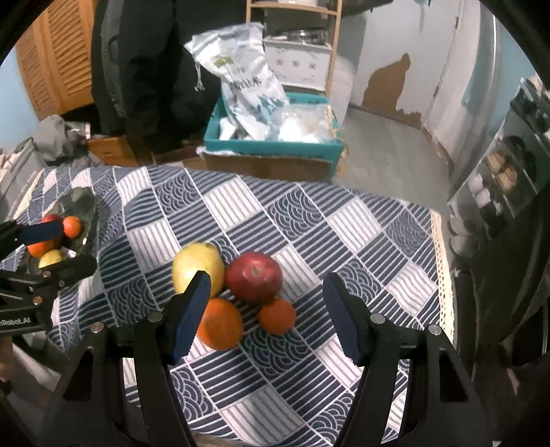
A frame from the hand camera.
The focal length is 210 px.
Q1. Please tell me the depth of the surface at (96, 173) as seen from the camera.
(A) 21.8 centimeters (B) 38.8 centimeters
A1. (B) 38.8 centimeters

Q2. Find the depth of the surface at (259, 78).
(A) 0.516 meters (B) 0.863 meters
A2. (A) 0.516 meters

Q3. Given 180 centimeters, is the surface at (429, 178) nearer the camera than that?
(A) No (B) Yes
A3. (B) Yes

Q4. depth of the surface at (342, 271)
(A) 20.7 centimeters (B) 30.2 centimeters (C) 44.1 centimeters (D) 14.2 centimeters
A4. (B) 30.2 centimeters

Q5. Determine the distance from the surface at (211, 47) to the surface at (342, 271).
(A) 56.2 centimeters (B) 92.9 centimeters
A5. (A) 56.2 centimeters

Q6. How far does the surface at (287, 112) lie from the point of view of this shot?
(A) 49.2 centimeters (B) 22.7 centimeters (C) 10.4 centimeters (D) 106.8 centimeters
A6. (A) 49.2 centimeters

